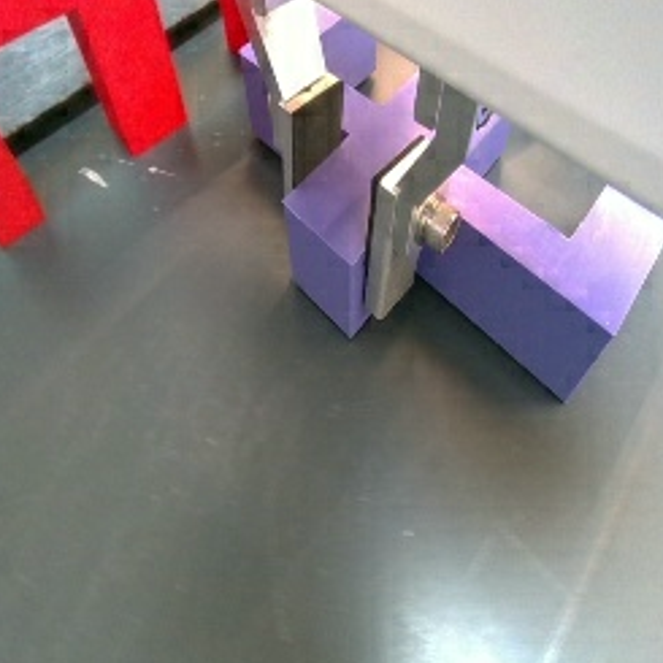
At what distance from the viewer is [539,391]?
141 millimetres

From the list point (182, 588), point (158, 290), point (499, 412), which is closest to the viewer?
point (182, 588)

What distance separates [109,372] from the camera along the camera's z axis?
0.147 m

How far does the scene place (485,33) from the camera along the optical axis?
0.063 metres

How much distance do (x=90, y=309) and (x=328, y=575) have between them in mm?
116

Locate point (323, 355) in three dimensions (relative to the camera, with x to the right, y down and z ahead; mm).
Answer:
(-3, 6, 148)

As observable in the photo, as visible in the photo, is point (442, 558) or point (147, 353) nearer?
point (442, 558)

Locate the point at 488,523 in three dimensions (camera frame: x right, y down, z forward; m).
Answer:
(0.045, 0.042, 0.123)

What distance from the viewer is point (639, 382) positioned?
14.1 centimetres

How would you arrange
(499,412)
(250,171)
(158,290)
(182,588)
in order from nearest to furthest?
(182,588) → (499,412) → (158,290) → (250,171)

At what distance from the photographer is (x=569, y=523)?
122 mm

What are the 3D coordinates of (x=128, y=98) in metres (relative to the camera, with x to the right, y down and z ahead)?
(-0.089, -0.077, 0.183)

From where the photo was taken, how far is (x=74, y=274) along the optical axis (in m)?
0.167

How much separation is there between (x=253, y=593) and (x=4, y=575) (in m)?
0.073

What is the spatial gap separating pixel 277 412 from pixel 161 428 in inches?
1.51

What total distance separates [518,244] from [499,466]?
52 millimetres

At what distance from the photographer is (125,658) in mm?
109

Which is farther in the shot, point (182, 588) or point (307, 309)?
point (307, 309)

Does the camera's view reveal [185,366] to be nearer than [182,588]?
No

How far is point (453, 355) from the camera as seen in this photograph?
0.147 meters

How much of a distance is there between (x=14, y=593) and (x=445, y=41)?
5.85 inches

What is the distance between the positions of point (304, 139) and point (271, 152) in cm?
5.6

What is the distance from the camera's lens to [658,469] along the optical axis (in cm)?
12.9
